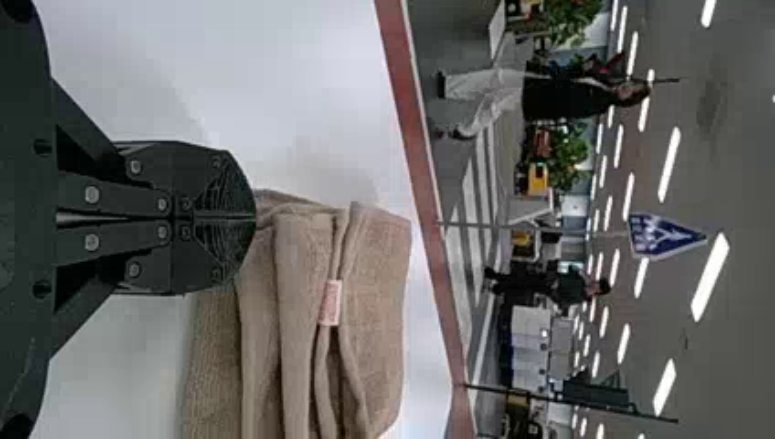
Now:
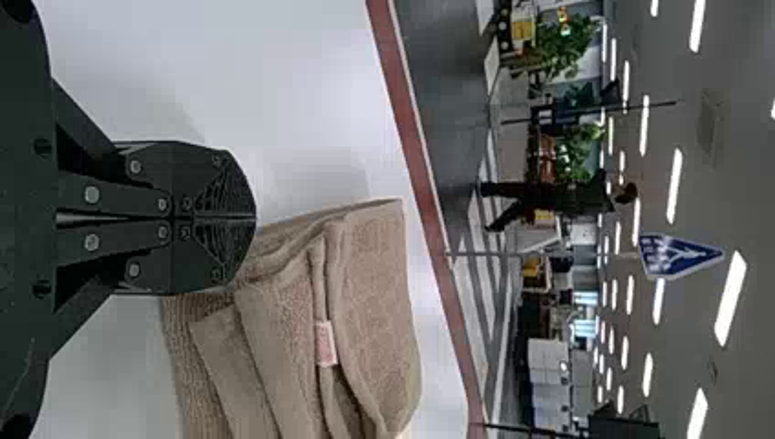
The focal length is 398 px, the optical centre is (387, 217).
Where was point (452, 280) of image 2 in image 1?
[442, 247]
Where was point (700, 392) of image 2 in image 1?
[671, 362]
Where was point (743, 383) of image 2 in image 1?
[710, 356]
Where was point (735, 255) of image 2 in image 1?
[719, 236]
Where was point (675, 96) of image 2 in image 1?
[681, 73]
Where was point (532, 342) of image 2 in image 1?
[517, 310]
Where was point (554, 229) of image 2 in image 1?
[546, 201]
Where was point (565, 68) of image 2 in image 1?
[572, 36]
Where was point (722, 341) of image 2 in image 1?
[697, 317]
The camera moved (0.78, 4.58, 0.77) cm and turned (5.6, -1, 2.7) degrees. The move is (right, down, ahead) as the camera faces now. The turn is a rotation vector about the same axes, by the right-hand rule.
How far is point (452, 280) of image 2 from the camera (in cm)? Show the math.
Same point in image 1: (442, 247)
Lens distortion: small
With the camera's turn undone = (442, 247) rotated by (-5.6, 1, -2.7) degrees = (452, 284)
Shift in y = 284 - 280 = 4 px, too small to triangulate
Depth: about 386.5 cm
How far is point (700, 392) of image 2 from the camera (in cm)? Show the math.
Same point in image 1: (671, 362)
Lens distortion: small
With the camera's turn undone = (671, 362) rotated by (-5.6, 1, -2.7) degrees = (701, 395)
Shift in y = 395 - 392 = 3 px, too small to triangulate
Depth: about 524.7 cm
